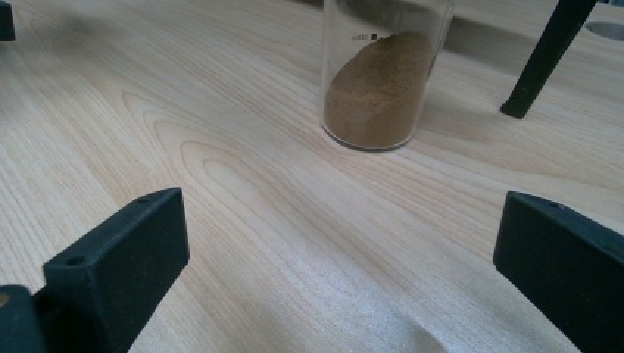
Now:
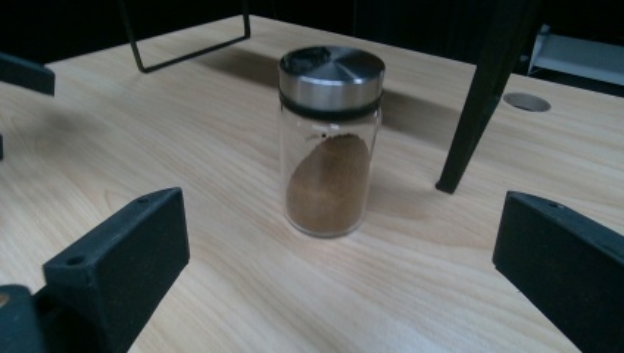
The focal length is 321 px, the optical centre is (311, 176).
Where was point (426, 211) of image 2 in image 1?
[489, 133]
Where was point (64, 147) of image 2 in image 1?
[81, 49]
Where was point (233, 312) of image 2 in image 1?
[258, 218]
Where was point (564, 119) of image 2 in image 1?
out of view
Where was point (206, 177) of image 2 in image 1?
[233, 84]
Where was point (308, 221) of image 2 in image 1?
[350, 130]
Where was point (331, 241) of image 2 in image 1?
[375, 156]
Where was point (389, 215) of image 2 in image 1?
[444, 135]
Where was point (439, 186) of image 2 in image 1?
[505, 109]
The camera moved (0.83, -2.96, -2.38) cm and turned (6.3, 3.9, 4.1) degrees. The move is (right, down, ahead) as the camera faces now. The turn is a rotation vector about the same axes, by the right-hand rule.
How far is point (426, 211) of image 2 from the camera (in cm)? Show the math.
Same point in image 1: (489, 133)
Lens distortion: small
Corrected for the turn = (489, 133) rotated by (-6.3, -3.9, -4.1) degrees = (458, 158)
Disparity in y = 158 - 211 = -53 px
Pixels from centre = 158 - 176 = -18 px
Depth = (focal length · move down - pixels from centre · move ahead) / disparity = (321 · (-2.96) - (-18) · (-2.38)) / (-53) = (-950.16 - 42.84) / (-53) = -993 / (-53) = 18.7 cm
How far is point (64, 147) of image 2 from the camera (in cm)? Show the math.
Same point in image 1: (81, 49)
Lens distortion: small
Corrected for the turn = (81, 49) rotated by (-6.3, -3.9, -4.1) degrees = (48, 100)
Disparity in y = 100 - 147 = -47 px
Pixels from centre = 100 - 176 = -76 px
Depth = (focal length · move down - pixels from centre · move ahead) / disparity = (321 · (-2.96) - (-76) · (-2.38)) / (-47) = (-950.16 - 180.88) / (-47) = -1131.04 / (-47) = 24.1 cm
